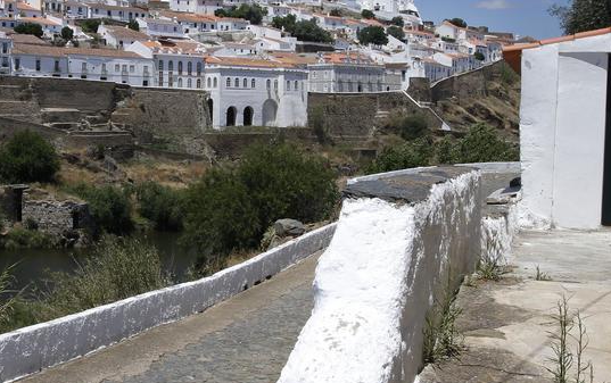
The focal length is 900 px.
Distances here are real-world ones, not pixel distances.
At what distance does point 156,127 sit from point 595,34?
49.6 metres

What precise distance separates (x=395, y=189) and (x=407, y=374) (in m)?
0.84

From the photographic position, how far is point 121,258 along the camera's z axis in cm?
1052

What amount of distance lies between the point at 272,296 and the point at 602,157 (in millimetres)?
3795

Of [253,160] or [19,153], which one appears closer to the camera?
[253,160]

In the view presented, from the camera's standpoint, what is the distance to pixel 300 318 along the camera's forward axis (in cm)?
869

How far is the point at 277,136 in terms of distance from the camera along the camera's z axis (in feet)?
185

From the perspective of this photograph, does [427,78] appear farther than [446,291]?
Yes

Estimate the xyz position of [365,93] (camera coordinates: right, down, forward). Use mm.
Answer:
(4420, -7178, 66674)

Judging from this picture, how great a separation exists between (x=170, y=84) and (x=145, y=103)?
5050 mm

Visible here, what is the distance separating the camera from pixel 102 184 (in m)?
45.3

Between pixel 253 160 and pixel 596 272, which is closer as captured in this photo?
pixel 596 272

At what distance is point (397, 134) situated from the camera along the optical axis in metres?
64.5

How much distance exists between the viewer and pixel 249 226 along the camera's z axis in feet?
74.0

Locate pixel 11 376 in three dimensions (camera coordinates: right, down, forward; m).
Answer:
(-2.14, 1.35, 6.49)

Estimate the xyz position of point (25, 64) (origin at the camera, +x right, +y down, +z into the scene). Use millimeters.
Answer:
(-18021, -8195, 57980)

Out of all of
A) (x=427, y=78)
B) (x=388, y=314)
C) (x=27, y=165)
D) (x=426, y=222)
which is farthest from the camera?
(x=427, y=78)

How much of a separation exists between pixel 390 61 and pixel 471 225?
74.2m

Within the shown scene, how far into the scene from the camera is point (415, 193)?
4.11m

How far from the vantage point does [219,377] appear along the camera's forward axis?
21.7 ft

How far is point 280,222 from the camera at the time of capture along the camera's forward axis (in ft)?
58.3

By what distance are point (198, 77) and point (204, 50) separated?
12.2ft

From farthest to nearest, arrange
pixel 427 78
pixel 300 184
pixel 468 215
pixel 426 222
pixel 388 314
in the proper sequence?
pixel 427 78 > pixel 300 184 > pixel 468 215 > pixel 426 222 > pixel 388 314
